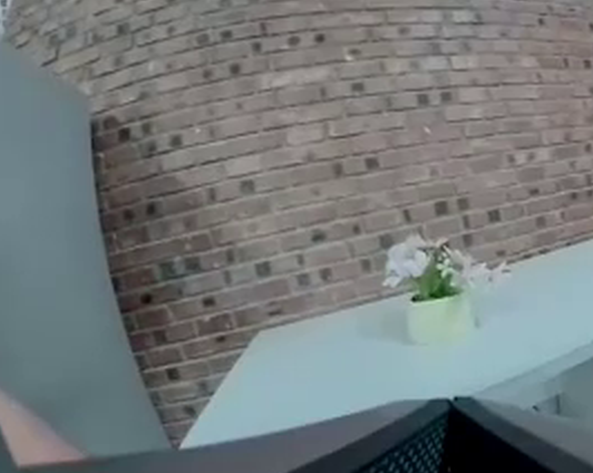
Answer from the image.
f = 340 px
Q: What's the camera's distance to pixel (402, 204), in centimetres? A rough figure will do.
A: 95 centimetres.
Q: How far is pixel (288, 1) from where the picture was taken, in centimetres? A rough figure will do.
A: 98 centimetres.
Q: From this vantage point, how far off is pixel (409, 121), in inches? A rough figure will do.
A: 37 inches.
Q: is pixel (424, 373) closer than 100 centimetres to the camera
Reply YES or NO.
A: YES.
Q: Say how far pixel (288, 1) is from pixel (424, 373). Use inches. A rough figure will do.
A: 43 inches.
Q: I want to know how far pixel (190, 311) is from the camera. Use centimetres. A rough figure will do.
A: 102 centimetres.
